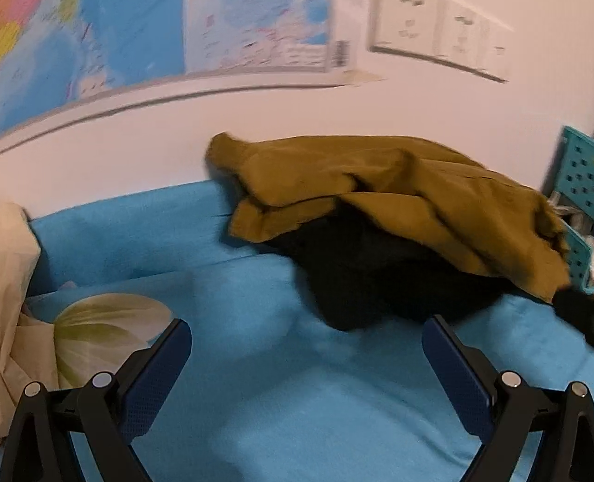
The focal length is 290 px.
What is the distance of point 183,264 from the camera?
0.982 ft

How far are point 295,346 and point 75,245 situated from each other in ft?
0.923

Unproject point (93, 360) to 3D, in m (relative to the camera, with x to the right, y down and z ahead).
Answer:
(-0.166, 0.097, 0.174)

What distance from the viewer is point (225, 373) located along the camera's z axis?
0.186 meters

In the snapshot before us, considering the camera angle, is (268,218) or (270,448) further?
(268,218)

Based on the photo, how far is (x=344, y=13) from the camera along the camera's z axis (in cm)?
21.2

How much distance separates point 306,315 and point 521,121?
1.638 feet

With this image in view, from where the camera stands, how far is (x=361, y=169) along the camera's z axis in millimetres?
207

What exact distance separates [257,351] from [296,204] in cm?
11.8

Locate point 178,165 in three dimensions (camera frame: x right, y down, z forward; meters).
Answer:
(-0.129, -0.082, 0.284)

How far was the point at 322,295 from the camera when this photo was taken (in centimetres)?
22.3

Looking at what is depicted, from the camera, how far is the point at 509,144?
1.289 feet

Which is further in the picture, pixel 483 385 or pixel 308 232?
pixel 308 232

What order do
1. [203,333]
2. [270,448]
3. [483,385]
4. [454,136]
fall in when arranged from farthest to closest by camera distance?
[454,136] > [203,333] > [270,448] > [483,385]

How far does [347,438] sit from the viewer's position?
0.497ft

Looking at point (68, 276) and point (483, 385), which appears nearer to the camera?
point (483, 385)

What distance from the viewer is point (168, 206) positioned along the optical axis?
29.3 cm

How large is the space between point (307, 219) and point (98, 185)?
242 mm

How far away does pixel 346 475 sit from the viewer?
0.429ft

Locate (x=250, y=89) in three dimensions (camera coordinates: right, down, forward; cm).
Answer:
(-4.7, -14.9, 25.1)

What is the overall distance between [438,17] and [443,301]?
12.34 inches

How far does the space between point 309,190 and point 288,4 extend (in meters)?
0.181

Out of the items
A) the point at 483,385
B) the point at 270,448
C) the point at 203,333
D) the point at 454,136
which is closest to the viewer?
the point at 483,385
